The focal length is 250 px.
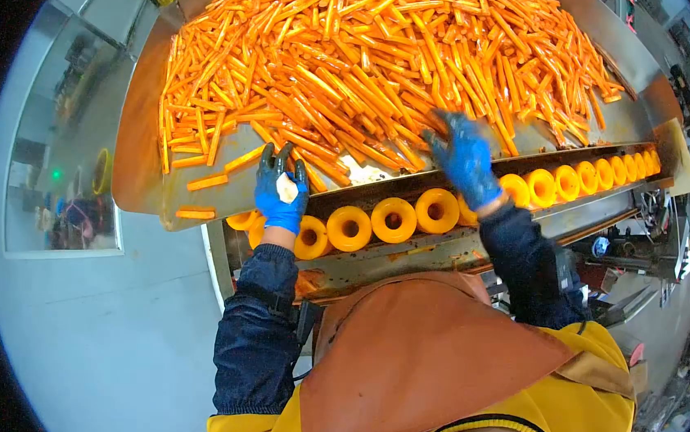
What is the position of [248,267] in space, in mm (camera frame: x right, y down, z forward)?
(-143, 74, 348)

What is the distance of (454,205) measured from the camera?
440mm

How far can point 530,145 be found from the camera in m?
0.42

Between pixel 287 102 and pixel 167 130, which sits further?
pixel 167 130

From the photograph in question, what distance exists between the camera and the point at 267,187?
41.9 centimetres

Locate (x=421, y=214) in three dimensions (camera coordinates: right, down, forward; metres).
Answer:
(0.144, -0.002, 0.465)

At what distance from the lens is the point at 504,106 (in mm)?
401

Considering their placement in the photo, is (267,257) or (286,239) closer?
(267,257)

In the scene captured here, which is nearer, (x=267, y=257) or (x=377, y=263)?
(x=267, y=257)

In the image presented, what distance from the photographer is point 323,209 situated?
75.5 centimetres

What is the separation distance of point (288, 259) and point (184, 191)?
38.2cm

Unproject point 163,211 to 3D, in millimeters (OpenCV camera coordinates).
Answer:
(-479, -12, 537)

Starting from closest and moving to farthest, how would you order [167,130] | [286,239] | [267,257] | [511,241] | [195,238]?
[511,241]
[267,257]
[286,239]
[167,130]
[195,238]

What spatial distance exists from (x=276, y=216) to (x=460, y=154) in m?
0.31

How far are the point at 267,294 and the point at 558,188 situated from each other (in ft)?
2.02

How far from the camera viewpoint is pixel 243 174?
500mm

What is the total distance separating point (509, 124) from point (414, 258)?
40.6 centimetres

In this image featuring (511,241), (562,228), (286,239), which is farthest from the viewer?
(562,228)

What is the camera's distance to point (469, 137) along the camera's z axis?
0.32m

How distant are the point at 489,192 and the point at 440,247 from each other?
33.5 cm

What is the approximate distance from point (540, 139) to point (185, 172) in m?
0.84

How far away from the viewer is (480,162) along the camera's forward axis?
1.056ft

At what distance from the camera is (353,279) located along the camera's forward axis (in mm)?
663
